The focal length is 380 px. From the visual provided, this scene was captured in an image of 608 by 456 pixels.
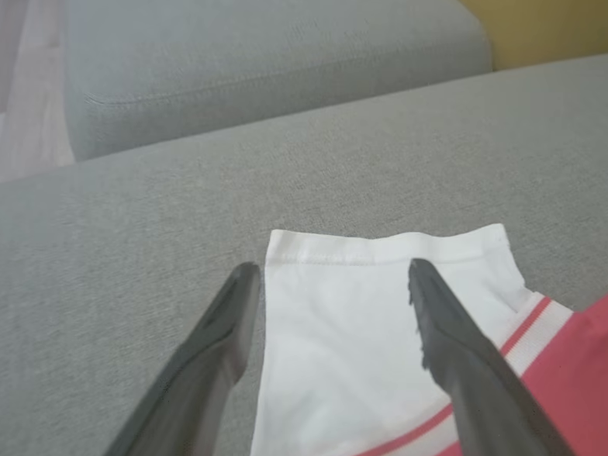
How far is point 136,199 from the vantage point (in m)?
0.257

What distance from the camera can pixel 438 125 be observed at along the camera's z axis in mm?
298

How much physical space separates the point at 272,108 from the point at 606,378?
0.389 m

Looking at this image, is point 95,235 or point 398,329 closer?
point 398,329

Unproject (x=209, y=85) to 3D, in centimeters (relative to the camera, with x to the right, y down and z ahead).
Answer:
(-10.2, -15.3, 41.8)

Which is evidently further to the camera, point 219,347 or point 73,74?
point 73,74

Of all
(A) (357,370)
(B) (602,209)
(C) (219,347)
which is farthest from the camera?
(B) (602,209)

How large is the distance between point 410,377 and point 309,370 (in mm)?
46

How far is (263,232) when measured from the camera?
0.227 meters

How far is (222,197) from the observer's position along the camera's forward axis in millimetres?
252

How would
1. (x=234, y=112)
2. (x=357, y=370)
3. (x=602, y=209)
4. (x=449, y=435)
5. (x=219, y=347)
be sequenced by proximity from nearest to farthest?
(x=219, y=347)
(x=449, y=435)
(x=357, y=370)
(x=602, y=209)
(x=234, y=112)

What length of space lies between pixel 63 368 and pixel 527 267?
243 millimetres

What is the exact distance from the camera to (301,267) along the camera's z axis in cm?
20.5

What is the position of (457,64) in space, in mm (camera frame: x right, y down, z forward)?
(208, -222, 503)

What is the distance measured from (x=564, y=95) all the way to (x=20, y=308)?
0.434 metres

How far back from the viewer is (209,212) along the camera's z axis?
0.243m

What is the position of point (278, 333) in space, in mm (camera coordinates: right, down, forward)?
(-12, 51, 181)

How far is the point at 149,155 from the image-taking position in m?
0.301

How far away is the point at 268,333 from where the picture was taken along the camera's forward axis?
0.181 meters

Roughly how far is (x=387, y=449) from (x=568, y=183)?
213 millimetres

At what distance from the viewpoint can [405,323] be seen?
0.181m

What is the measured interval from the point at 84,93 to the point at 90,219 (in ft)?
0.792
